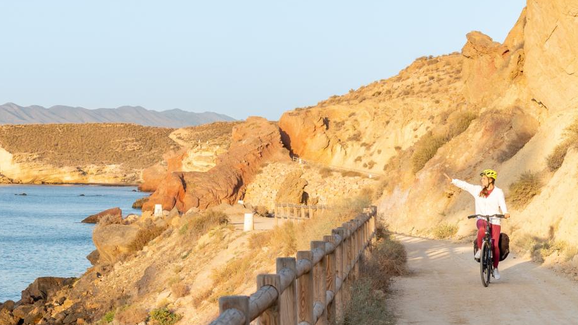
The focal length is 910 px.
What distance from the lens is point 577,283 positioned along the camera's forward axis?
1691cm

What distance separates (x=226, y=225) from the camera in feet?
116

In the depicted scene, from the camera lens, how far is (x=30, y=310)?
2954 centimetres

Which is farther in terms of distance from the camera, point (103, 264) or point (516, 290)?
point (103, 264)

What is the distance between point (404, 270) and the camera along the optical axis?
19.3 m

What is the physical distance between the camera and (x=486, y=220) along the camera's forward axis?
16608 millimetres

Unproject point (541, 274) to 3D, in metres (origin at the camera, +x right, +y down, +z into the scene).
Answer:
(5.21, 2.31, 18.70)

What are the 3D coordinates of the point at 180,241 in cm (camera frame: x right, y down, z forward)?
(-420, 309, 3554)

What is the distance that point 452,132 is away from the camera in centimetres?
4502

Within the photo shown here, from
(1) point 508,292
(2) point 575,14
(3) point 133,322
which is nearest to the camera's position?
(1) point 508,292

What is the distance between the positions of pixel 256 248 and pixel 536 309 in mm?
14434

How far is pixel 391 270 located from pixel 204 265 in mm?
11299

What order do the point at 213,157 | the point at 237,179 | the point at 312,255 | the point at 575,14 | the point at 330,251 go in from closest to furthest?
the point at 312,255, the point at 330,251, the point at 575,14, the point at 237,179, the point at 213,157

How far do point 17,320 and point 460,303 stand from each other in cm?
1744

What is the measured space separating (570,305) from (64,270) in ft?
112

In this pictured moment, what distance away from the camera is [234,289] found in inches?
904

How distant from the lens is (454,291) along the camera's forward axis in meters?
16.2

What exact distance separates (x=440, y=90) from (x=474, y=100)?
24.3 m

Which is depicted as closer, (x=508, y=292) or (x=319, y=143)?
(x=508, y=292)

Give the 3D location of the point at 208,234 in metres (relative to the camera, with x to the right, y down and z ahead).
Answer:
(-2.94, 2.66, 33.53)

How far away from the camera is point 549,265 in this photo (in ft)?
65.7

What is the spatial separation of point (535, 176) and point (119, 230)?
63.8 ft

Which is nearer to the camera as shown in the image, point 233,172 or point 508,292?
point 508,292
